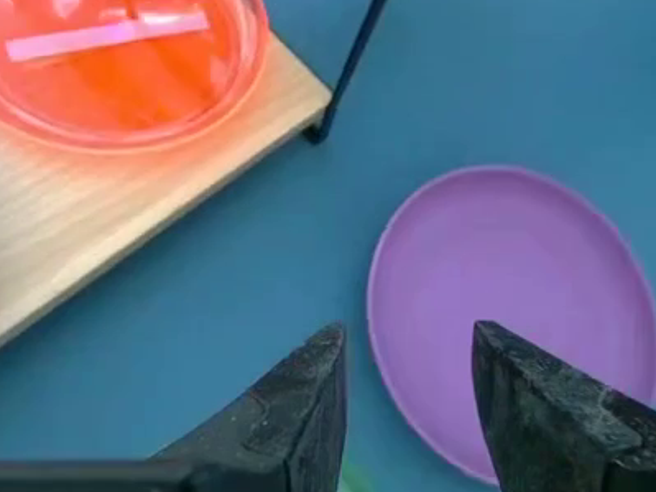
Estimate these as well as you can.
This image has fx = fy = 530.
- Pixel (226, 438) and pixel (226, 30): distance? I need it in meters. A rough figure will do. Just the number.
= 0.29
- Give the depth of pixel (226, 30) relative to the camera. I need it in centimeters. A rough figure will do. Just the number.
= 31
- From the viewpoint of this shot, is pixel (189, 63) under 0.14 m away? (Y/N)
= N
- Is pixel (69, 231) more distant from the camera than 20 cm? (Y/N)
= Y
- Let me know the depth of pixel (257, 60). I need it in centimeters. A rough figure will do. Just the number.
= 30
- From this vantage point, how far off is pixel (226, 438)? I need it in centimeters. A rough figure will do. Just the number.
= 6
